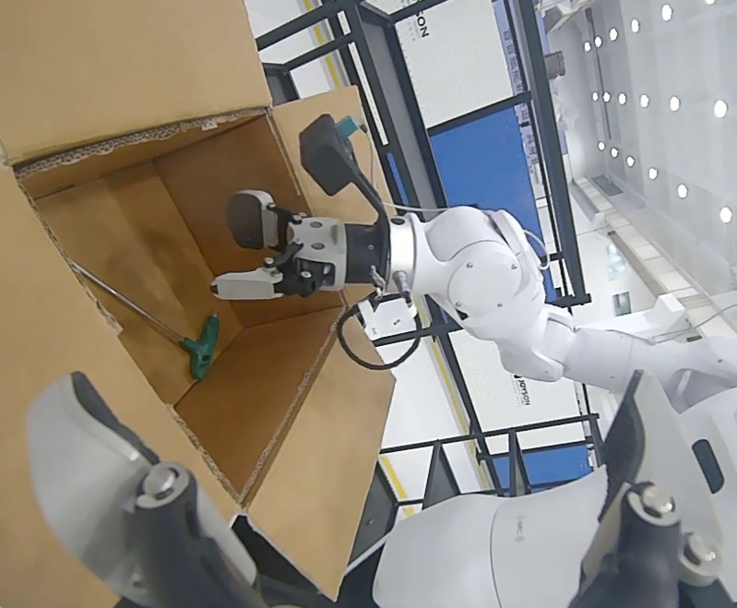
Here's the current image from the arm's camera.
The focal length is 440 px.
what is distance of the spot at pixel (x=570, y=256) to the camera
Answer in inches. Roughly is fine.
Estimated at 43 in.
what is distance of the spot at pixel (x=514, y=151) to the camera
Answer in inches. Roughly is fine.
Estimated at 117 in.
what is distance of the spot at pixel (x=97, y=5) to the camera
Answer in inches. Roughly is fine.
Estimated at 11 in.
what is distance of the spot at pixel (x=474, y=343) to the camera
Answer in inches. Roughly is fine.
Estimated at 137 in.
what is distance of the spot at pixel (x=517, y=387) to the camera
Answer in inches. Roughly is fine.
Estimated at 140 in.
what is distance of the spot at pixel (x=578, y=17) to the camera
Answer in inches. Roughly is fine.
Estimated at 216 in.
